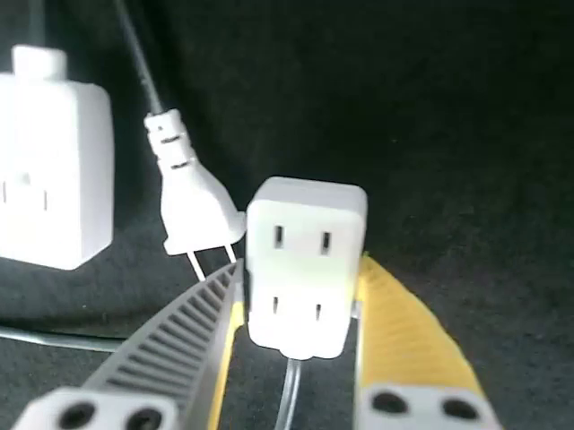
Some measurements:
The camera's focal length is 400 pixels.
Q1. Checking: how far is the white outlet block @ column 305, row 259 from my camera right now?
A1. ~11.7 centimeters

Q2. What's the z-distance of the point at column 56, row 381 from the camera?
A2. ~20.7 centimeters

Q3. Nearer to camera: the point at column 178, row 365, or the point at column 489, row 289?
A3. the point at column 178, row 365

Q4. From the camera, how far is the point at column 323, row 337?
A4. ~12.9 centimeters

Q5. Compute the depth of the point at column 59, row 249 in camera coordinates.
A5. ~15.2 centimeters

